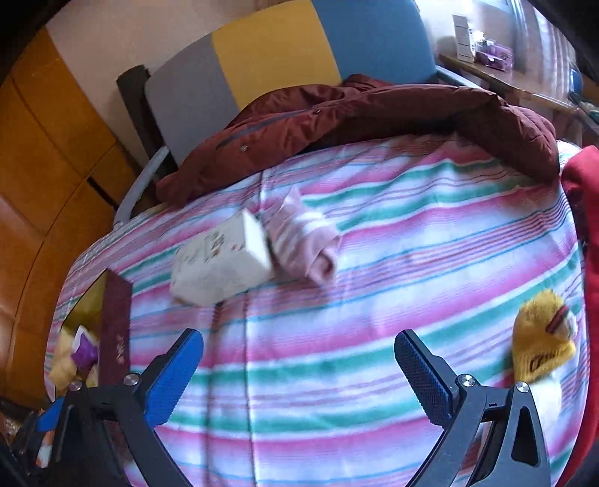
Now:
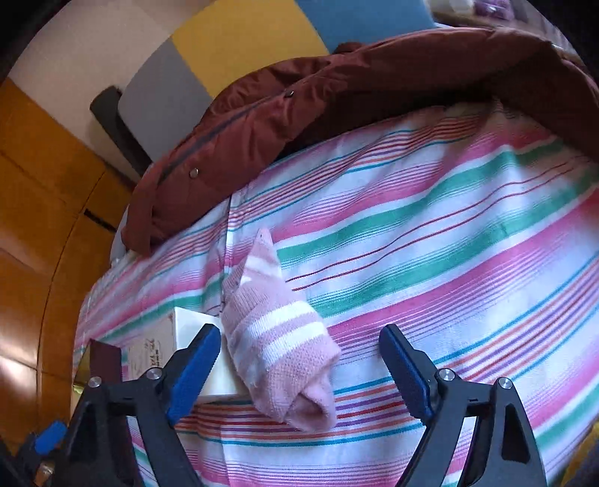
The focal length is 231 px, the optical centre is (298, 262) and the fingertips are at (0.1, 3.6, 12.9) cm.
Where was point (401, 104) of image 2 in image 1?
[386, 131]
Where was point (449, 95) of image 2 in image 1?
[422, 127]
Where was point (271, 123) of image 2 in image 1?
[302, 127]
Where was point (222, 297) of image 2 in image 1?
[261, 222]
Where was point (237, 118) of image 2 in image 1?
[280, 119]
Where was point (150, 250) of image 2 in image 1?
[185, 203]
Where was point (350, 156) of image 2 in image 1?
[350, 157]
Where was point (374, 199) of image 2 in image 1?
[361, 180]
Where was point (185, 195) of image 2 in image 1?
[233, 162]
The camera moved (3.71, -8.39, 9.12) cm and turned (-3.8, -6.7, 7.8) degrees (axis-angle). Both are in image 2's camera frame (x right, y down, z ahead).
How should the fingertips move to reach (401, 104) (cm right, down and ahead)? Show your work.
In image 1: (386, 131)
Lens distortion: too large to triangulate
Estimated depth ~ 16.9 cm
Right of the camera ~ 10.0 cm
Down from the camera ~ -15.4 cm
Offset = (right, down, depth) - fingertips = (10.0, -15.4, 16.9) - (0.1, 3.6, 12.9) = (9.9, -19.0, 4.0) cm
Between the fingers? no
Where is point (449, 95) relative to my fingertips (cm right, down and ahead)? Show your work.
In image 1: (422, 127)
Lens distortion: too large to triangulate
Estimated depth ~ 14.6 cm
Right of the camera ~ 15.1 cm
Down from the camera ~ -16.7 cm
Offset = (right, down, depth) - fingertips = (15.1, -16.7, 14.6) - (0.1, 3.6, 12.9) = (15.0, -20.3, 1.7) cm
Between the fingers? no
